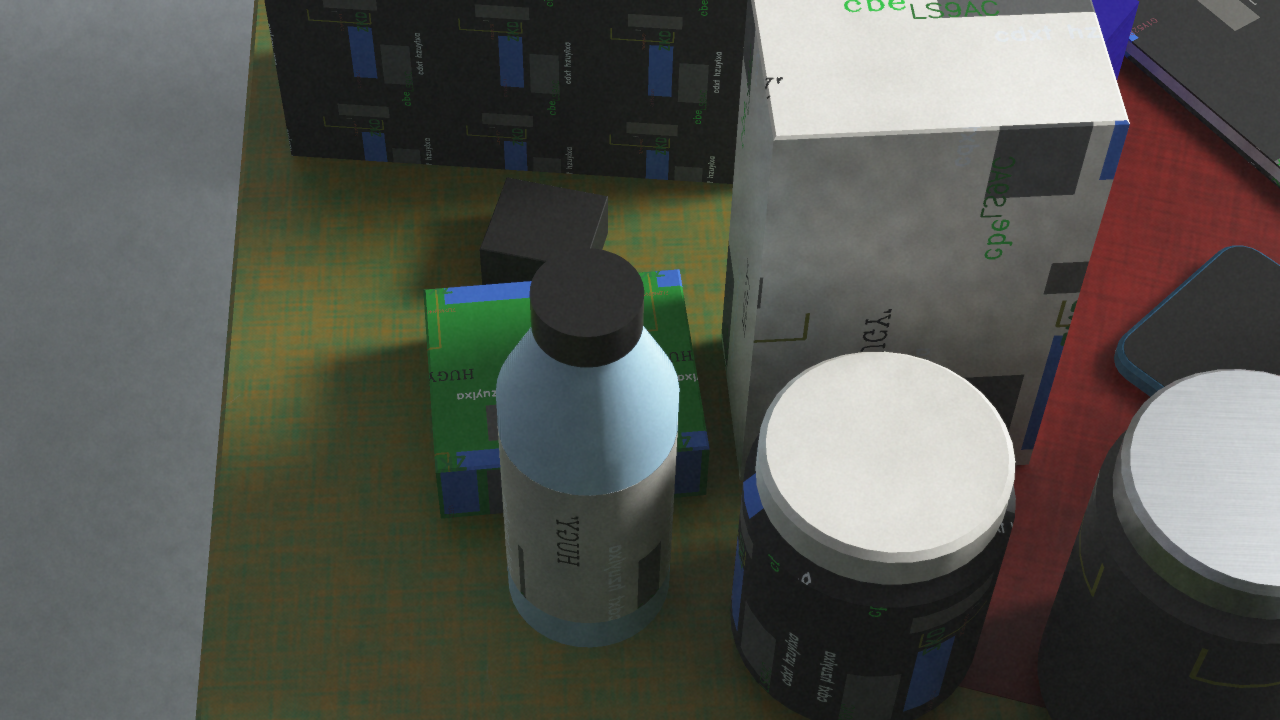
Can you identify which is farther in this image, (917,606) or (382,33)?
(382,33)

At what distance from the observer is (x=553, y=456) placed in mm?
549

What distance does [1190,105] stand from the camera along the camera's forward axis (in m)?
0.772

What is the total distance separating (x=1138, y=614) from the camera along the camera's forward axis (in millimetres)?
535

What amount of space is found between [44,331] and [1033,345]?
1.068 metres

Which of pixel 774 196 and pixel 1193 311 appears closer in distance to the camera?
pixel 774 196

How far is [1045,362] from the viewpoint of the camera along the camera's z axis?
0.625 metres

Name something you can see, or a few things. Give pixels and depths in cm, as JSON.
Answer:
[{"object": "bottle", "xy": [588, 454], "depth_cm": 54.7}, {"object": "jar", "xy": [870, 537], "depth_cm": 53.8}]

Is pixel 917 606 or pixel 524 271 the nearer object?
pixel 917 606

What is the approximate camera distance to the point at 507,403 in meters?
0.555

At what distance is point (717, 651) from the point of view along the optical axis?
0.627 meters

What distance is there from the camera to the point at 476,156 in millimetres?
743

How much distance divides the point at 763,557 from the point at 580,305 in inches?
3.65

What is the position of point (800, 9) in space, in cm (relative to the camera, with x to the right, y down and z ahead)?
(4.5, -9.8, 56.6)

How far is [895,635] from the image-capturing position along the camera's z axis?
560 mm

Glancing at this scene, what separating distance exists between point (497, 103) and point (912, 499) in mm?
250

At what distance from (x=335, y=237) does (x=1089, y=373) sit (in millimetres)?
270

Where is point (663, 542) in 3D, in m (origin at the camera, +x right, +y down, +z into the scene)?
(0.007, 0.054, 0.604)
